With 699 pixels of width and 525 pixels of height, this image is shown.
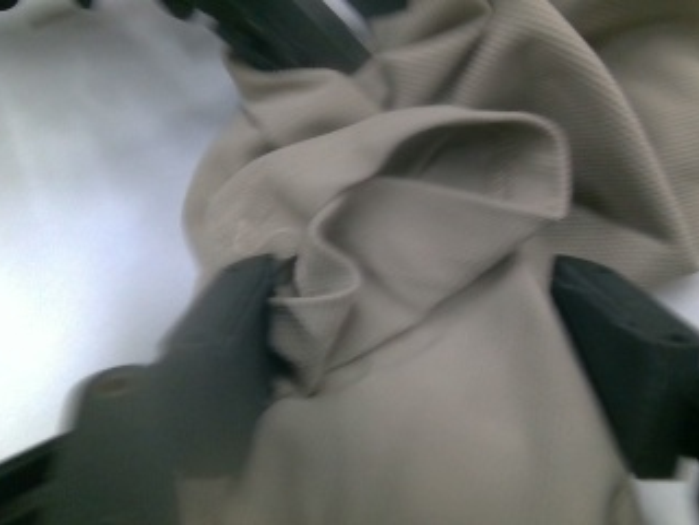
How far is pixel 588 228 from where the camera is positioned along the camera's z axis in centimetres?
9.2

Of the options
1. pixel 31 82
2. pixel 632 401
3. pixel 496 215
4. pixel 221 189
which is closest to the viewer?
pixel 632 401

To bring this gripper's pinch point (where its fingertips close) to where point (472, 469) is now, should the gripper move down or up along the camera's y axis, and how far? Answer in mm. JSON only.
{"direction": "down", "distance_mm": 23}

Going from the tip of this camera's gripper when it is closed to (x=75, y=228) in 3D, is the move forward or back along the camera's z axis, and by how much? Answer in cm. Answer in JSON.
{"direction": "forward", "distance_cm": 2.3}

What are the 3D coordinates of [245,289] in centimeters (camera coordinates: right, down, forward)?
(-1.8, 0.5, 8.2)

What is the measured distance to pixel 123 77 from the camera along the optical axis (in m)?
0.164

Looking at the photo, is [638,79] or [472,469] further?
[638,79]

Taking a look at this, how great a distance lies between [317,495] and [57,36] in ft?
0.621

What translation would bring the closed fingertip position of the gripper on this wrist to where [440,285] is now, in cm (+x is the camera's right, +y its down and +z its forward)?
(0.3, -0.2, -2.7)

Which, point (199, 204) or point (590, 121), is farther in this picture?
point (199, 204)

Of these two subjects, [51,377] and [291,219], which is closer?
[291,219]

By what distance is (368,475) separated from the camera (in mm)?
71

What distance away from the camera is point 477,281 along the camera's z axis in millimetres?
87

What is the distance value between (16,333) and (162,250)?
4.3cm

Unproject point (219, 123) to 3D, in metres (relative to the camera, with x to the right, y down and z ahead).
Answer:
(-0.040, -0.043, 0.148)

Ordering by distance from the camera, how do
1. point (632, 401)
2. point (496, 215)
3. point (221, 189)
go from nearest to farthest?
point (632, 401) < point (496, 215) < point (221, 189)

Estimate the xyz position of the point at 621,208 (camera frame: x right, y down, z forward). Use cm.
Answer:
(5.3, -1.0, 9.0)

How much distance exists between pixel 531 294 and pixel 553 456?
2.7cm

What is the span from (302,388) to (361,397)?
11 millimetres

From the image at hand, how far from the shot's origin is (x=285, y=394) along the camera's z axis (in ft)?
0.271

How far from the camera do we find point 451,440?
0.071 m

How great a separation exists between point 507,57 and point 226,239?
2.56 inches

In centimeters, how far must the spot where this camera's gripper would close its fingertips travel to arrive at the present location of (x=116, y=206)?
8.6

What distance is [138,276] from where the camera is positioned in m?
0.123

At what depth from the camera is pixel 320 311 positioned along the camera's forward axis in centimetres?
8.3

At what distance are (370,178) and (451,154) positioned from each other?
1.6cm

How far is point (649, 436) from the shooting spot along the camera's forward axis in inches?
2.38
